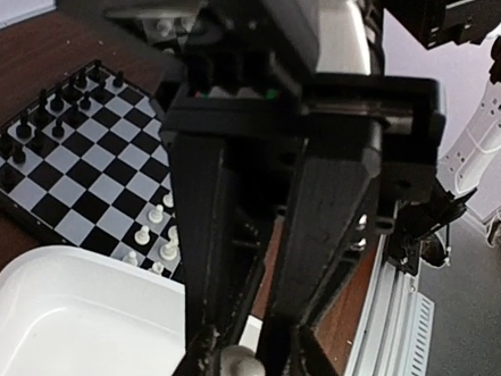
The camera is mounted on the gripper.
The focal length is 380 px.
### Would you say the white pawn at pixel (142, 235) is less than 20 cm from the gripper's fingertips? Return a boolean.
False

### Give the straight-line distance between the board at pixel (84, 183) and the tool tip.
Approx. 35.8 cm

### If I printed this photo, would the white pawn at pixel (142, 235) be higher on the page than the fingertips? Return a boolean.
True

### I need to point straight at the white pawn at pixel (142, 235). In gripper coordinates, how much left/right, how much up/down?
11.9 cm left; 15.9 cm down

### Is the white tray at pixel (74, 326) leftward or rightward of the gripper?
Left

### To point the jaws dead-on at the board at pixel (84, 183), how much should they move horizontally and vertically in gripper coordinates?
19.1 cm left; 11.7 cm down

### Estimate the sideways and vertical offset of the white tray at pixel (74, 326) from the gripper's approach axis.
16.6 cm left; 18.9 cm down

